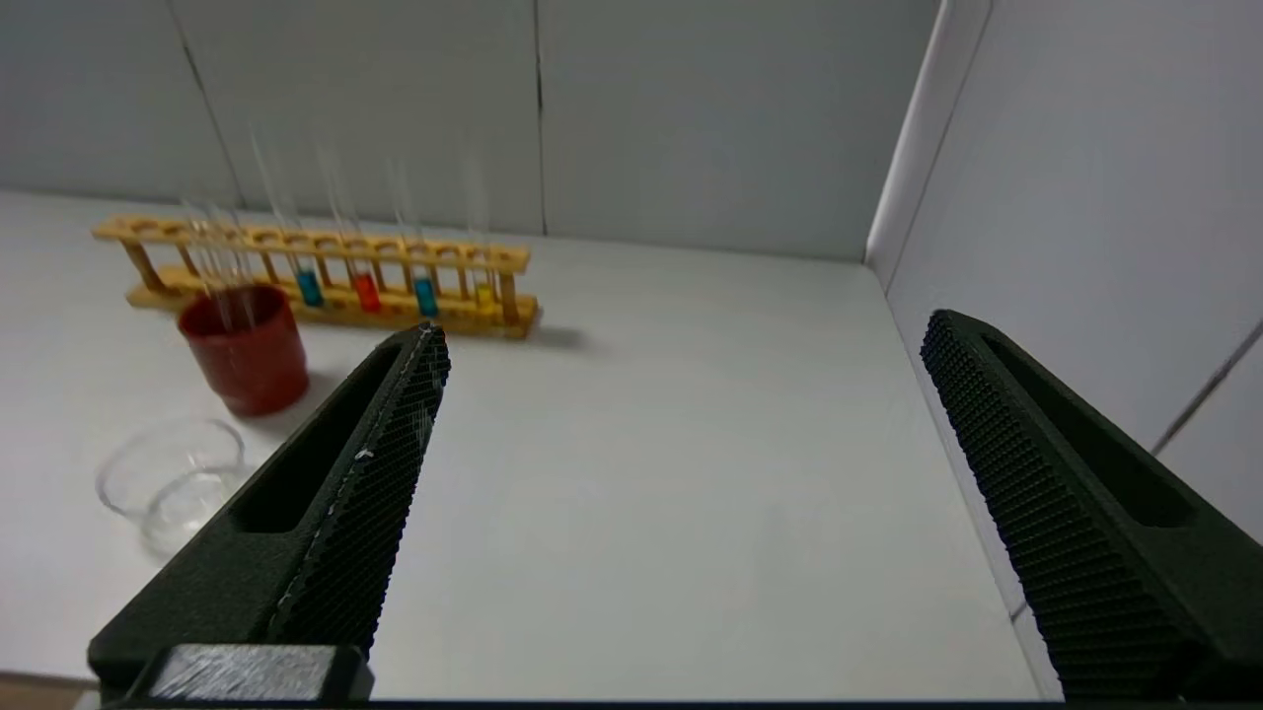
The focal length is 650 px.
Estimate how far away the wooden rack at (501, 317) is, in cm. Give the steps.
True span ≈ 9.4 cm
Opposite edges: (372, 327), (379, 235)
Apparent span = √((379 − 372)² + (327 − 235)²) = 92 px
Distance = focal length × true span ÷ apparent span = 650 × 9.4 ÷ 92 = 66.4 cm
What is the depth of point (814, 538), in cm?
48.2
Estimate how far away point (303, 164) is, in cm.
78.0
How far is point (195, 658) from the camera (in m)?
0.063
